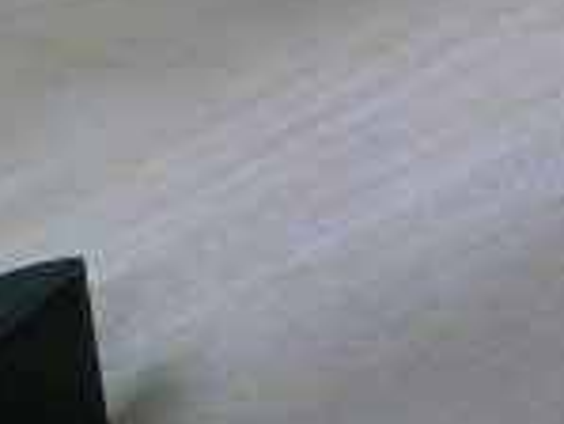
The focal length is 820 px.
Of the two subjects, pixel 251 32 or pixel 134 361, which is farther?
pixel 251 32

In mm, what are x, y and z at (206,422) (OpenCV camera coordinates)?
(-9, 27, 108)

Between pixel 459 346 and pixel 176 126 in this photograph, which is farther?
pixel 176 126

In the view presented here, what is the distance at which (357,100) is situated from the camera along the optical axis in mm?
125

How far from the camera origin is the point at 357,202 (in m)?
0.118

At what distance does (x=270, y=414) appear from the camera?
106mm

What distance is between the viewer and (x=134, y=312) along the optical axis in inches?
4.56

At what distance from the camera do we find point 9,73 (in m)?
0.137

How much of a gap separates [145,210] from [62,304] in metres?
0.041

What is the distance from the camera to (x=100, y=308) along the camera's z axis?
0.385 feet

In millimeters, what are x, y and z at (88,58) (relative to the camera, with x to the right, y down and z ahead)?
(-29, -24, 136)

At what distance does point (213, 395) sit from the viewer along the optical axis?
0.109 metres

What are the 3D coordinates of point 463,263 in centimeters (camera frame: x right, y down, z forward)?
(2.5, 0.7, 11.1)

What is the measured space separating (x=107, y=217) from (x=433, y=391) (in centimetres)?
5.2

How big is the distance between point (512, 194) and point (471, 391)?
0.097ft

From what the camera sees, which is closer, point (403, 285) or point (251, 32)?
point (403, 285)

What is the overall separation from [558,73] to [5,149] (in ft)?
0.275

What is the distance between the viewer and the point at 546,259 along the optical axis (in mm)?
110

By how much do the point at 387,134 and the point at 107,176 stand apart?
0.041 m

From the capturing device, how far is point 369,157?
121 mm

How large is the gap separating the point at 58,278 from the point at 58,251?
0.129ft
